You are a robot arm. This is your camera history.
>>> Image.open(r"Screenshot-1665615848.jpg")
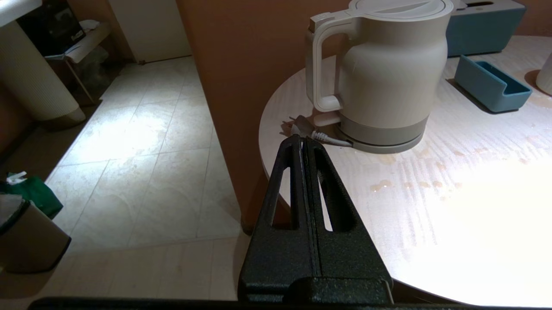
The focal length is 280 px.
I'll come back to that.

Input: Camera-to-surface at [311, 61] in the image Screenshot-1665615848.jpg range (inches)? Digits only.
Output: 14.4
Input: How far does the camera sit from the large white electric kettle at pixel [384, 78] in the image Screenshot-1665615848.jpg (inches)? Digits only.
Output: 14.2
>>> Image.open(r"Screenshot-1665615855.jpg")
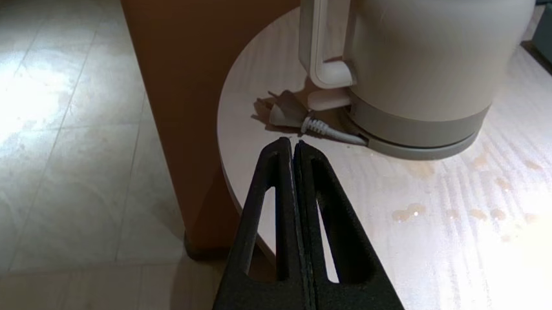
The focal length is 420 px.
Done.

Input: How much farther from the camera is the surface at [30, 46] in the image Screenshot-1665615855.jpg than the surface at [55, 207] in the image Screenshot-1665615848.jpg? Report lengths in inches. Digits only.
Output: 24.3
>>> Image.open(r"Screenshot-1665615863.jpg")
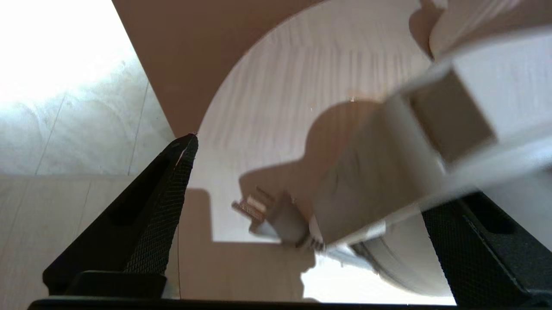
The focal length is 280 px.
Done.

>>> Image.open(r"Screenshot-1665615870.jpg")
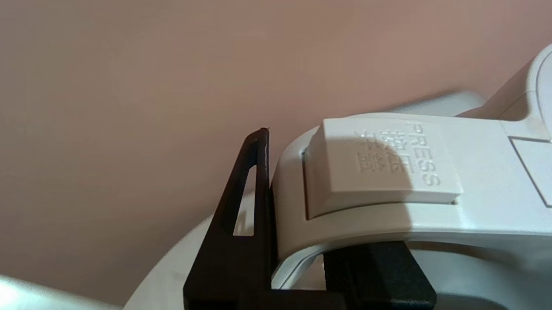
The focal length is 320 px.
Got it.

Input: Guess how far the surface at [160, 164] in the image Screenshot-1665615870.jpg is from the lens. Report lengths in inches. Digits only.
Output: 15.1
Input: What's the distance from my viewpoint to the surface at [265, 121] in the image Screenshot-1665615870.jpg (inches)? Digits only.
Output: 14.8
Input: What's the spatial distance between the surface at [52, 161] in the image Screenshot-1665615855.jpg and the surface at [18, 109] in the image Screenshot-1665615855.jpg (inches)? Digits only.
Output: 16.2
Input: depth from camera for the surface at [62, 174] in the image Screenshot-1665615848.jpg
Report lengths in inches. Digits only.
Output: 67.9
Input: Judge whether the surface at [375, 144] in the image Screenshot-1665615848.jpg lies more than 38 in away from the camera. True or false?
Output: false
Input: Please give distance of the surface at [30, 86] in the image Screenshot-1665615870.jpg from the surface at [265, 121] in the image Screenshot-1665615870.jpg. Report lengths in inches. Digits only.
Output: 8.9
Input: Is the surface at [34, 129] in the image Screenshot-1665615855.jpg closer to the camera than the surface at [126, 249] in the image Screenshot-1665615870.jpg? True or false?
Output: false
